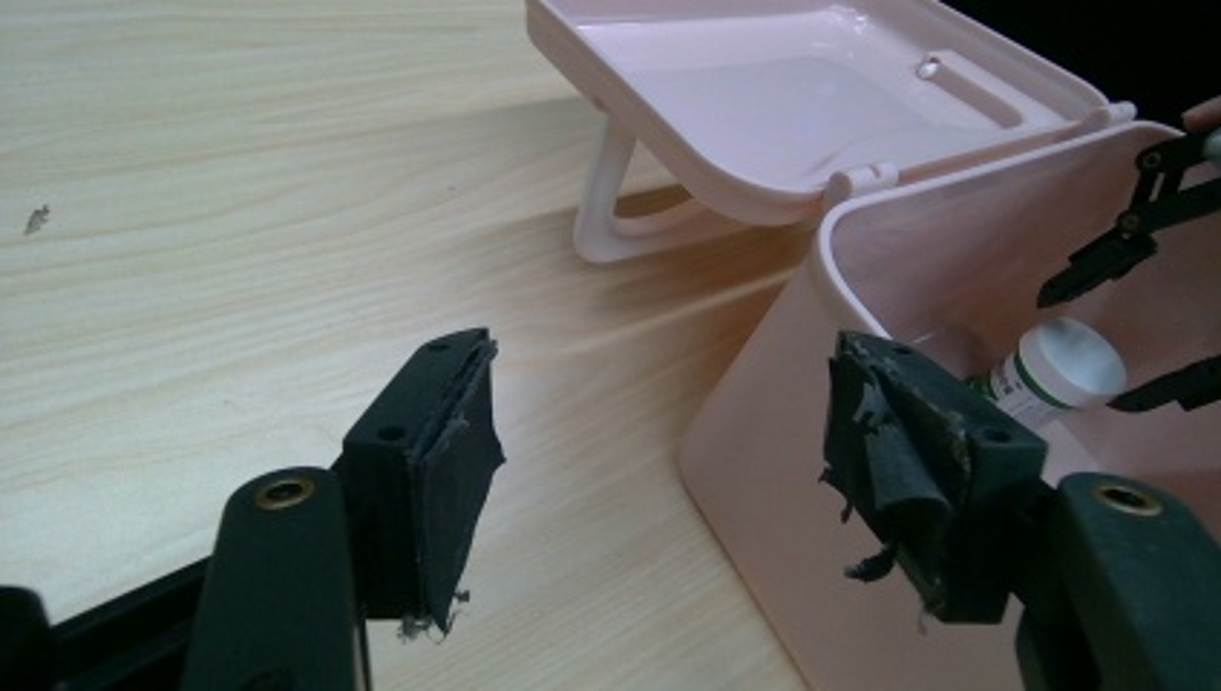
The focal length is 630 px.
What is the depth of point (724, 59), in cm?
28.6
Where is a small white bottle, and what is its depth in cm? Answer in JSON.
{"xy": [1061, 372], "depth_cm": 25.9}
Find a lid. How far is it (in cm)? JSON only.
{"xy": [773, 93], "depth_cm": 27.2}
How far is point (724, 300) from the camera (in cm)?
31.3
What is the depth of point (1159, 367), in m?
0.273
